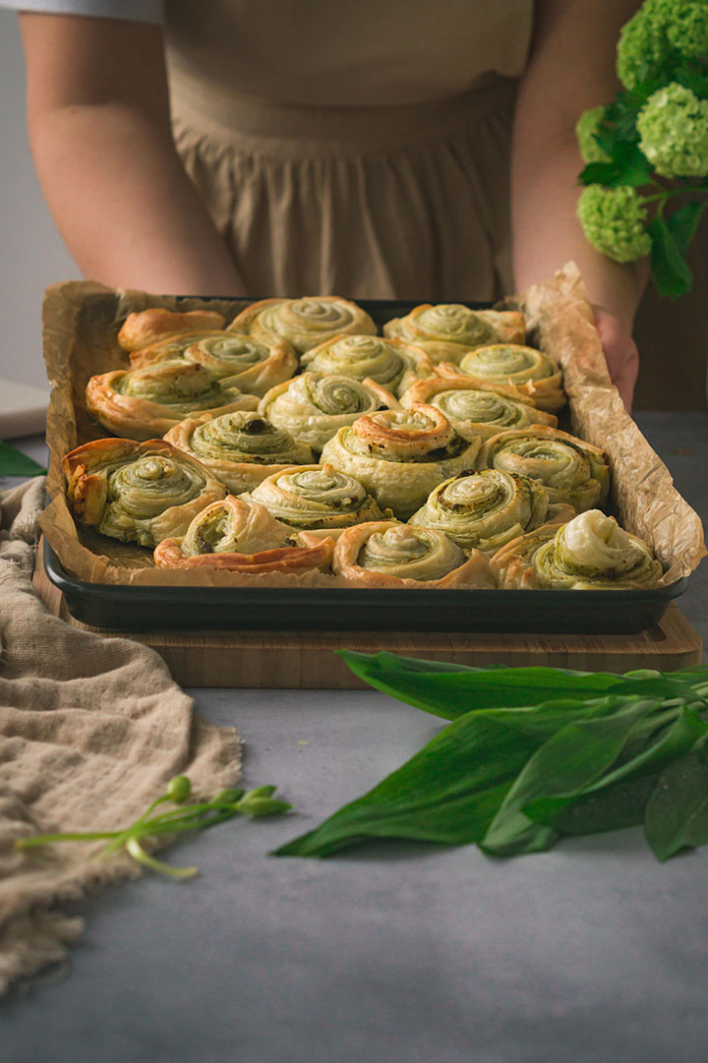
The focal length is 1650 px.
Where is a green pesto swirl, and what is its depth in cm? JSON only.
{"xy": [484, 508], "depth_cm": 90.0}
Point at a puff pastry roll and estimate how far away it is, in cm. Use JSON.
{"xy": [241, 543], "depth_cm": 85.2}
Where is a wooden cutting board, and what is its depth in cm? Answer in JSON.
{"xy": [433, 646], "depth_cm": 79.7}
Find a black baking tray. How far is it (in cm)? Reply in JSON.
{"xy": [357, 599], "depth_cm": 78.9}
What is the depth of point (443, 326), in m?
1.170
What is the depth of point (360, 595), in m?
0.789
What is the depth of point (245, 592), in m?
0.788
